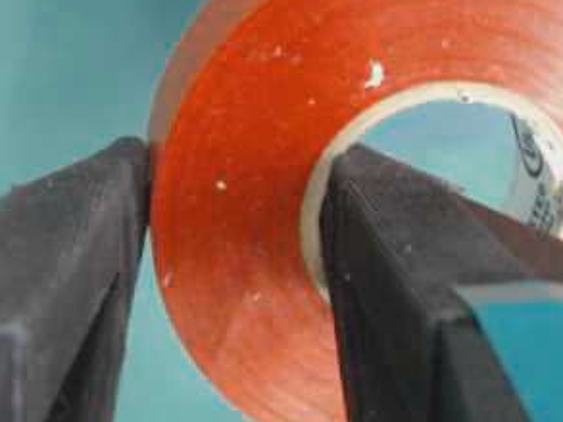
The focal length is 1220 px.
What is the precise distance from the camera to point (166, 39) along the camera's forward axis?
0.755 feet

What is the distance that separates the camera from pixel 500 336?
0.090 meters

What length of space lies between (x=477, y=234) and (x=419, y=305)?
0.021 metres

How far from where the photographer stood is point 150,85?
0.763 ft

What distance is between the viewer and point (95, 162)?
0.465ft

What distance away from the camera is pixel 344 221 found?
0.129m

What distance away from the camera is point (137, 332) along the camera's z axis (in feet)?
0.821

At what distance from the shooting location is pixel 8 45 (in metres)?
0.224

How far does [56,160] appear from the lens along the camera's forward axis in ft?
0.767

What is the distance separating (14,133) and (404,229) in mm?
131

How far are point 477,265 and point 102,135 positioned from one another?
0.138 metres

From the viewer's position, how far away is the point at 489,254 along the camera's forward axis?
0.111 metres

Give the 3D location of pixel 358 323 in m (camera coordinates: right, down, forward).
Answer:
(0.008, 0.011, 0.124)

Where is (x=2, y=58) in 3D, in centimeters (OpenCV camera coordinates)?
(-5.2, -2.8, 22.5)

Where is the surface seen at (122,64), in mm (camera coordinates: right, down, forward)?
(-30, -28, 230)
